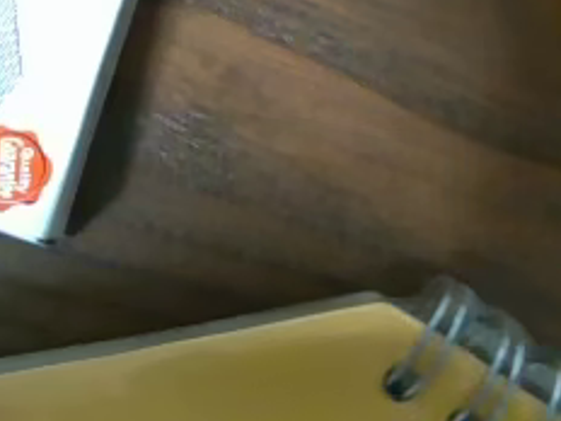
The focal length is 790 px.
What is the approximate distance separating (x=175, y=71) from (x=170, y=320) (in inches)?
1.26

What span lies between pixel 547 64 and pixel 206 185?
0.156 ft

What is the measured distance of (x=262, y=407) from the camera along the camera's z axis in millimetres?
86

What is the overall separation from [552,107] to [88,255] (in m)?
0.063

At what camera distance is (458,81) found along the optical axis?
0.105m

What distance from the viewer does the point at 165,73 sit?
0.101 meters

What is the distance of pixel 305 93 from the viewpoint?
0.102 metres

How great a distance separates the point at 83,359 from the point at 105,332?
13mm

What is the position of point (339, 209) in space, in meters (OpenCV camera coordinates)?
(0.007, 0.000, 0.102)

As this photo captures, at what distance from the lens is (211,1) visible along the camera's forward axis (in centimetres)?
10.1

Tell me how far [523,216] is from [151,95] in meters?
0.051

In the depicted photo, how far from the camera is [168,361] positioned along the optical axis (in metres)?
0.085

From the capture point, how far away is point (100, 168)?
0.325ft

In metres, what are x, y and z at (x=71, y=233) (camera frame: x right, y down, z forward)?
(-0.027, 0.003, 0.099)

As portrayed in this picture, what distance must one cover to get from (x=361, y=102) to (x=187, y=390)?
0.142 ft

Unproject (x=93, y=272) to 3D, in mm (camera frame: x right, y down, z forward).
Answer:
(-24, 8, 99)

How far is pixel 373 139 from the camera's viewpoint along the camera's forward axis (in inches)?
4.06

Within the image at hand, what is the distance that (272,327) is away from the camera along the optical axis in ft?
0.285
